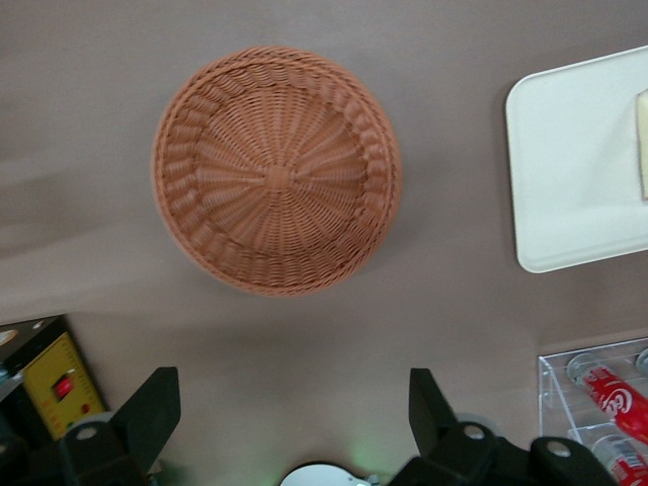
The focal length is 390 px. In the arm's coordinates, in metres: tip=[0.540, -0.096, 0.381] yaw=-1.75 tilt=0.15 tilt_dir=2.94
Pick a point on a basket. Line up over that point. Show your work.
Basket: pixel (275, 171)
Going straight down, the gripper lands at: (316, 201)
Error right in the picture ≈ -0.051 m
Error up in the picture ≈ 0.040 m
Picture right, in the arm's axes = (cos(yaw), sin(yaw)) = (cos(-1.75), sin(-1.75)) = (-0.178, -0.984)
Picture up, in the arm's axes = (-sin(yaw), cos(yaw)) = (0.984, -0.178)
Move = error right × picture right + error up × picture up = -0.051 × (-0.178, -0.984) + 0.040 × (0.984, -0.178) = (0.048, 0.043) m
Goal = tip + move = (0.540, -0.096) + (0.048, 0.043) = (0.588, -0.053) m
Length of the move = √(0.048² + 0.043²) = 0.064 m
Lined up before the move (within 0.02 m)? 0.064 ≥ 0.02, so no
